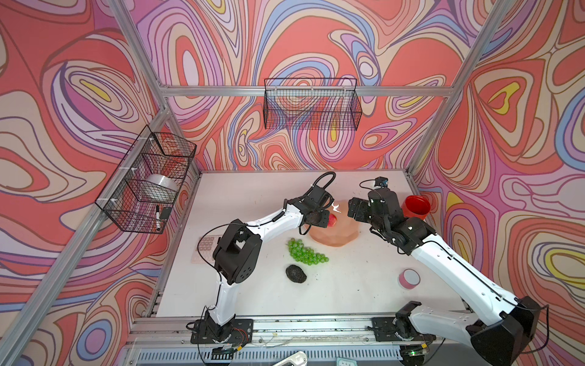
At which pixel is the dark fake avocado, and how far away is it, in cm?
(293, 272), 82.8 cm
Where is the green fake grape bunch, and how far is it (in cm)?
(297, 250), 87.8 cm
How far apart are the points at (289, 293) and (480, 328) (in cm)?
56.0
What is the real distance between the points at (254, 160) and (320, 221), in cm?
57.7
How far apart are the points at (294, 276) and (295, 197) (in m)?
0.31
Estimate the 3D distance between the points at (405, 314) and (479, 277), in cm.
27.9
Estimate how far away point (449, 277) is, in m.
0.46
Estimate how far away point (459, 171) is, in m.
0.91
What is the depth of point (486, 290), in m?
0.43
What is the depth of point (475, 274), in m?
0.44
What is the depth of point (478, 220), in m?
0.81
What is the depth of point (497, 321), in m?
0.40
